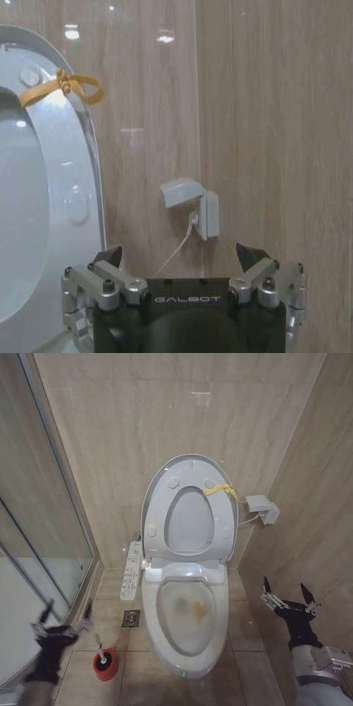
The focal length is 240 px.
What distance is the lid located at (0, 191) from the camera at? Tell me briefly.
Around 17.0 inches.
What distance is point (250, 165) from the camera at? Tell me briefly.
Around 19.9 inches.
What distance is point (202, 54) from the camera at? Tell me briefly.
Around 30.3 inches.
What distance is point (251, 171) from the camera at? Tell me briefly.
Around 19.8 inches.
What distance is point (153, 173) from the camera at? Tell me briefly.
Around 29.2 inches.
